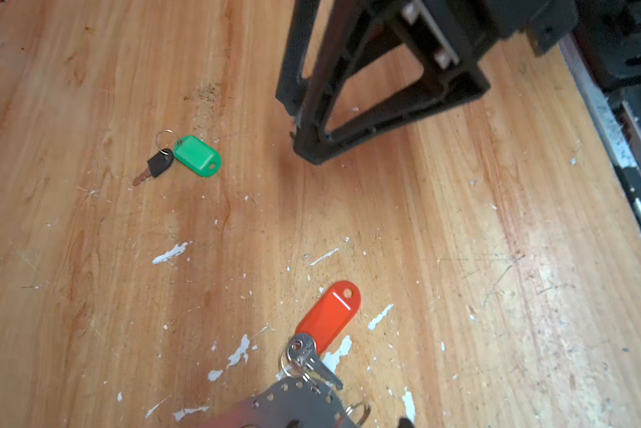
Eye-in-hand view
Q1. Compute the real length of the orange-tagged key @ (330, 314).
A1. 39 mm

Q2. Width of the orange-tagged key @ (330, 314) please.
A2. 22 mm

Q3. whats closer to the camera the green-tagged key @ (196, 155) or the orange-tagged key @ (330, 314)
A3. the orange-tagged key

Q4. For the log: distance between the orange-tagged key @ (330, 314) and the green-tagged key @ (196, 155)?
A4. 165 mm

